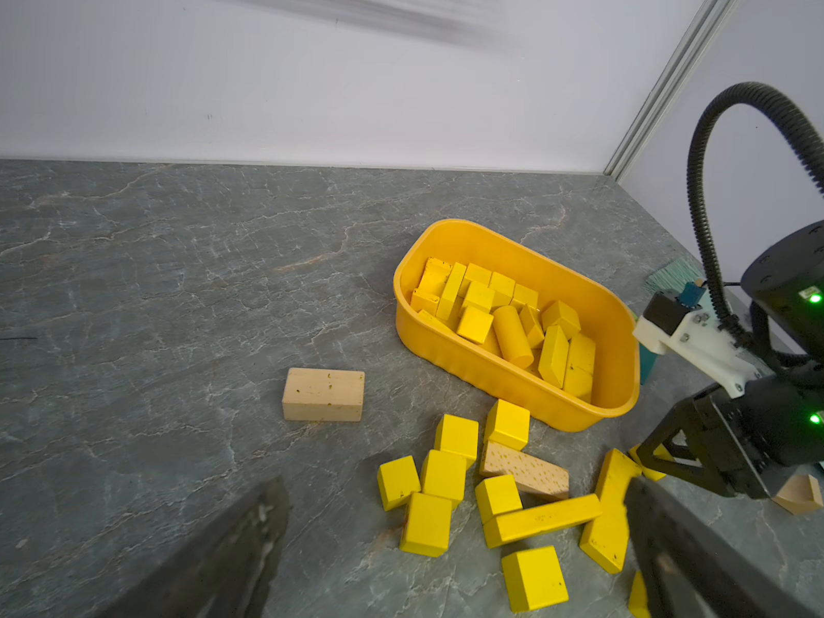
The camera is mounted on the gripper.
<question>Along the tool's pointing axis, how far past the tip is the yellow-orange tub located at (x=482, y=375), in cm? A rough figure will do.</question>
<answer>around 19cm</answer>
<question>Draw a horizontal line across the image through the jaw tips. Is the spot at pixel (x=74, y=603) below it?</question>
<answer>yes</answer>
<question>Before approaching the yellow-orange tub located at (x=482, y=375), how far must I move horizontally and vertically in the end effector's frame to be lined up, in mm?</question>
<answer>right: 33mm / down: 108mm</answer>
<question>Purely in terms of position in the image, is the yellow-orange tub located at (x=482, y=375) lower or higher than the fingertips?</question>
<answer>higher</answer>
